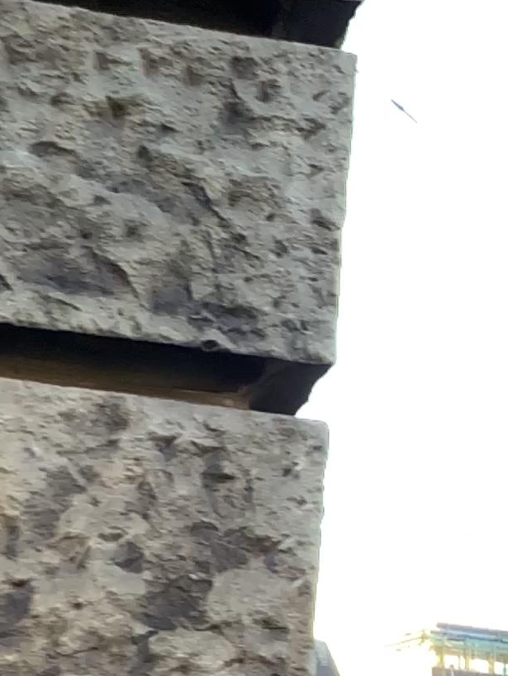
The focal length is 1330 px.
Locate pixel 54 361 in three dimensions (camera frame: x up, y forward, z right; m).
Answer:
(-0.03, 1.65, -0.25)

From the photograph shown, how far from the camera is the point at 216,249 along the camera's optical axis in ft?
5.51

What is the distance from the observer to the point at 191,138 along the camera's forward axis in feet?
5.65

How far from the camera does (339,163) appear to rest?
1755mm

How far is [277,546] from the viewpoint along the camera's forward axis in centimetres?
158

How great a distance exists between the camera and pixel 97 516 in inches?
60.6

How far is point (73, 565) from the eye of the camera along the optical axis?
151 cm

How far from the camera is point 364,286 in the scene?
1.75 meters

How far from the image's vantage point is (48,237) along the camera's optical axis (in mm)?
1646

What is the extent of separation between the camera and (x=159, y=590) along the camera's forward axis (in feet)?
4.99
